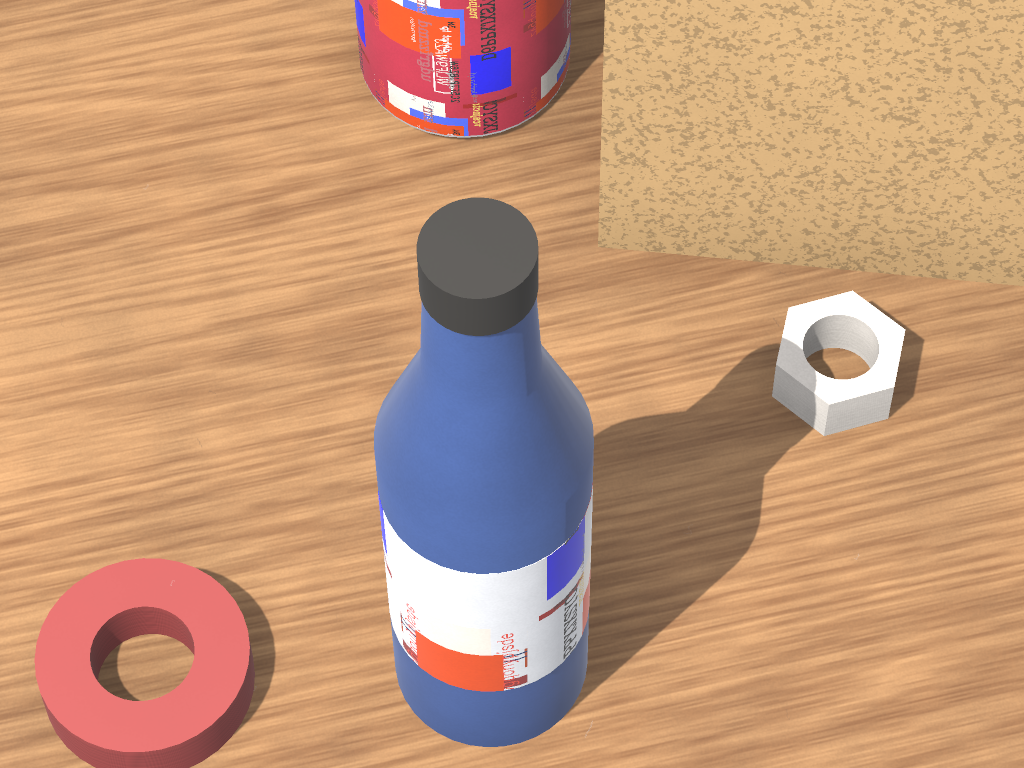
Query: The bottle at <485, 492> and the spot at <600, 477>: which one is nearer to the camera?
Result: the bottle at <485, 492>
Query: In this picture, how far from the camera is the nut at <851, 334>? Answer in inches.
Result: ~38.6 inches
Query: depth of the spot at <712, 105>
Answer in inches.
Result: ~36.9 inches
Query: Need to know the nearer one: the spot at <439, 597> or the spot at <598, 310>.
Result: the spot at <439, 597>
Query: Tell me the distance between the camera and the spot at <329, 721>. Answer in inches.
Result: ~36.3 inches
Query: Which of the spot at <491, 509> and the spot at <389, 283> is the camera farther from?
Result: the spot at <389, 283>
Query: Please determine how far apart the bottle at <485, 492> and the spot at <329, 721> are. Answer in inches.
Result: ~6.3 inches
Query: distance from the nut at <851, 334> to the spot at <439, 597>? Answer in inches.
Result: ~8.2 inches
